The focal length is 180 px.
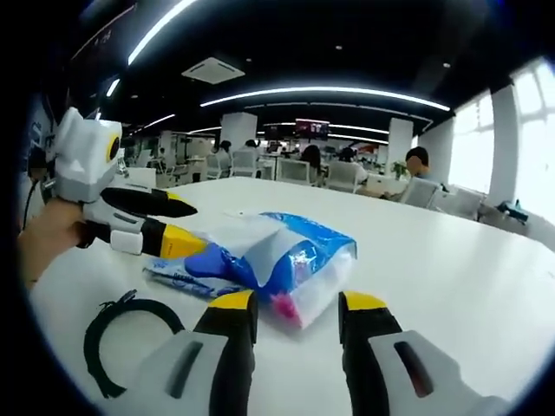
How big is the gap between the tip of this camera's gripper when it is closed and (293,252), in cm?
4.1

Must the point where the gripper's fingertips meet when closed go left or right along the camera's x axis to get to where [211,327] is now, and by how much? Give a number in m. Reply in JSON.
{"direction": "left", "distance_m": 0.048}

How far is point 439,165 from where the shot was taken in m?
3.040

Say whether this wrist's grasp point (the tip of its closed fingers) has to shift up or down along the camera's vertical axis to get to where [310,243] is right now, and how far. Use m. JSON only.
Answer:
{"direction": "up", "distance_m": 0.023}

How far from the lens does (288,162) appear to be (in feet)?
8.662

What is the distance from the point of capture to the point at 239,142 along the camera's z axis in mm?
4893

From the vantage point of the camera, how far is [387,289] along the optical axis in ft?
0.700

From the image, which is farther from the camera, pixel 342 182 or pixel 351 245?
pixel 342 182

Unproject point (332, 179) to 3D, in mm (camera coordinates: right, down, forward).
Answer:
(668, -478, 2774)

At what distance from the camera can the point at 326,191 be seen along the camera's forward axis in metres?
0.912

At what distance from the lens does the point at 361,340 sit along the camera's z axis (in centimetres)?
5.8

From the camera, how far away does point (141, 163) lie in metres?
1.900

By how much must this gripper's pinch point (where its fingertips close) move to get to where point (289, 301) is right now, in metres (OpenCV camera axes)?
(-0.012, 0.025, 0.020)

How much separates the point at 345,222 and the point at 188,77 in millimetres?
4361

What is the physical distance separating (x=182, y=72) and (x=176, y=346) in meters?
3.906

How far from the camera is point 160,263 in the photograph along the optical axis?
199 mm

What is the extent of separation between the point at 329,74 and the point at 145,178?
3.606 metres

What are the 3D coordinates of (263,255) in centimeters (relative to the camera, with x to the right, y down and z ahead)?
(-2.7, 4.5, 17.9)

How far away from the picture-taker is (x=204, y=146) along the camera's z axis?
470.0 cm

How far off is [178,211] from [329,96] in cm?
479.7

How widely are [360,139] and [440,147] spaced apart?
2.356 metres

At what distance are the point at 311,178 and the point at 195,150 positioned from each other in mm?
3866

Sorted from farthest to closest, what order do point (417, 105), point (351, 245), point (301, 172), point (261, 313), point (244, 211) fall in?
point (417, 105) > point (301, 172) > point (244, 211) > point (351, 245) > point (261, 313)

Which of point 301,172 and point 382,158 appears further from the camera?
point 382,158

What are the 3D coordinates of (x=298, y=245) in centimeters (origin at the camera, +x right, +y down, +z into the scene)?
(0.8, 3.3, 16.9)

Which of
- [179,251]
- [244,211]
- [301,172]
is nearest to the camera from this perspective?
[179,251]
